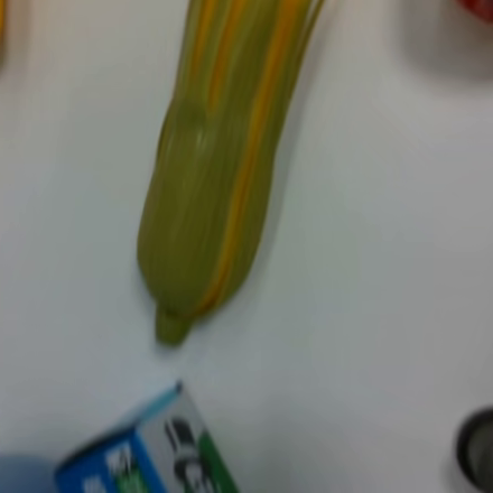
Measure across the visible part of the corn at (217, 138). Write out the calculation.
Real size ≈ 4.4 cm
Edges: (164, 123), (275, 156)
Size in pixels = sqrt((275 - 164)^2 + (156 - 123)^2) = 116 px
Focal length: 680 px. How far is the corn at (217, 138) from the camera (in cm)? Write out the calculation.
Depth = focal length * real size / size in pixels = 680 * 4.4 / 116 = 25.8 cm
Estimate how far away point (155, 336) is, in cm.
29.3
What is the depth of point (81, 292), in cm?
30.2
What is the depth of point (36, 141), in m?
0.31
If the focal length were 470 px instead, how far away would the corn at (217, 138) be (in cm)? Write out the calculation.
Depth = focal length * real size / size in pixels = 470 * 4.4 / 116 = 17.8 cm
